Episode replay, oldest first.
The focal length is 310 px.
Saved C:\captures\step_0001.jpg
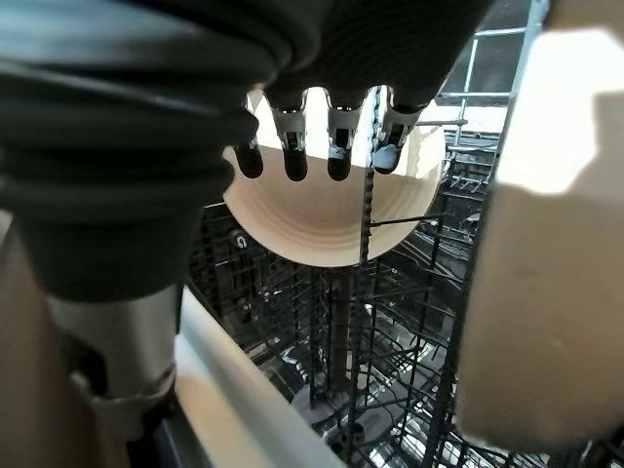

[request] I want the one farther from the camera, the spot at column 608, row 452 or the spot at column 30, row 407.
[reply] The spot at column 608, row 452
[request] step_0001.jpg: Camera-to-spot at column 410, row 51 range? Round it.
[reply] Around 8 cm
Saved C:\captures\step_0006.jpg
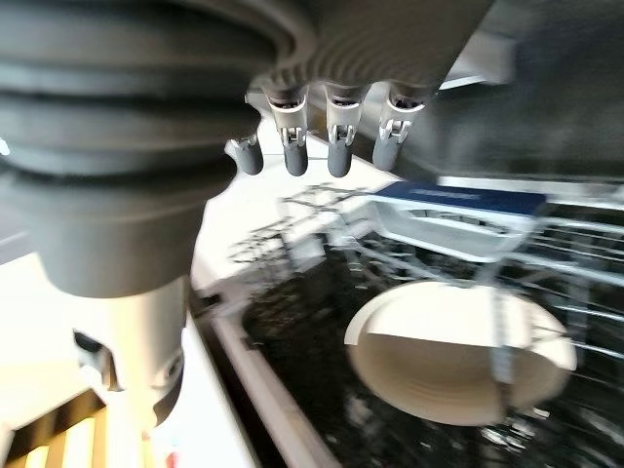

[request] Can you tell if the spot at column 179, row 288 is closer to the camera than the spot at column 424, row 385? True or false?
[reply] True
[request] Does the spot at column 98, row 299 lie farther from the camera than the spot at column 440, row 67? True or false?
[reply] False
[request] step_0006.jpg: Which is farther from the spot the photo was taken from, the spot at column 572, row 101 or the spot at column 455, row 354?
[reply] The spot at column 455, row 354
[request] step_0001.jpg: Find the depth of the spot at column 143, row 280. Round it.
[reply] Around 6 cm
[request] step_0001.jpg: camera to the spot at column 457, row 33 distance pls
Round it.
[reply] Around 7 cm
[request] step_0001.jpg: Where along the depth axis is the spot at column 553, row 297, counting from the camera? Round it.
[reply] Around 9 cm
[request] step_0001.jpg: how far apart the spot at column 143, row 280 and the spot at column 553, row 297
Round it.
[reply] Around 11 cm
